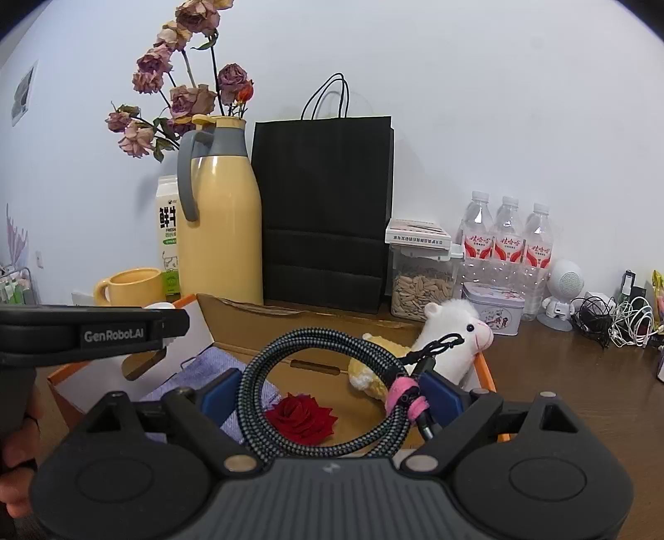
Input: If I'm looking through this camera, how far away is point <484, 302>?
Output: 45.1cm
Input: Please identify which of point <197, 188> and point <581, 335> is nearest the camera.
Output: point <197, 188>
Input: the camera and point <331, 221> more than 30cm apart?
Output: yes
